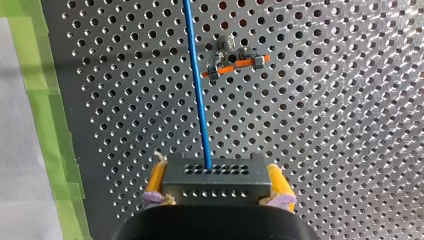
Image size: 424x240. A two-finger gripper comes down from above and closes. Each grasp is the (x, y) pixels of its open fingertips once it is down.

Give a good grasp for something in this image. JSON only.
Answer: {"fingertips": [[228, 40], [237, 82]]}

